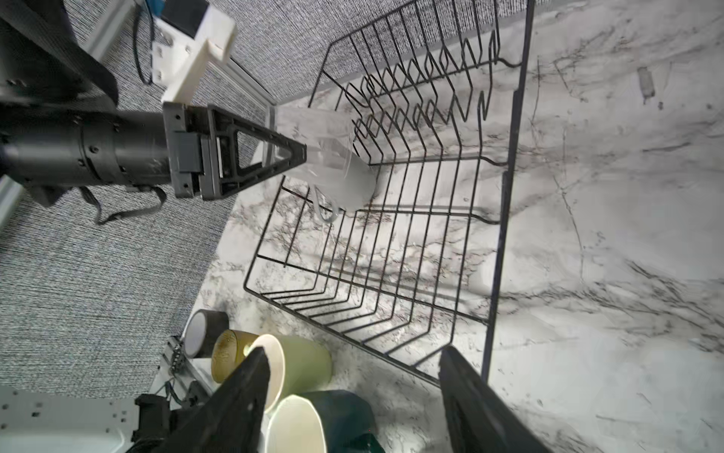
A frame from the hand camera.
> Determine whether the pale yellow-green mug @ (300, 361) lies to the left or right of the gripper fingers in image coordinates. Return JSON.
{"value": "left"}
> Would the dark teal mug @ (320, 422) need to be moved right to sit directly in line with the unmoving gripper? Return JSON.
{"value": true}
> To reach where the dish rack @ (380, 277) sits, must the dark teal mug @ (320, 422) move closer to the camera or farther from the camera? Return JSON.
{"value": "farther"}
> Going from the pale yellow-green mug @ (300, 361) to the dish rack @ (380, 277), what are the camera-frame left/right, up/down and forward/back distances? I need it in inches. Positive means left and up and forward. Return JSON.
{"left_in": -4.4, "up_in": 3.5, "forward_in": 2.2}
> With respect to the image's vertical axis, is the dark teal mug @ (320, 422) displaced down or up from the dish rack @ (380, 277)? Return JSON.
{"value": "down"}
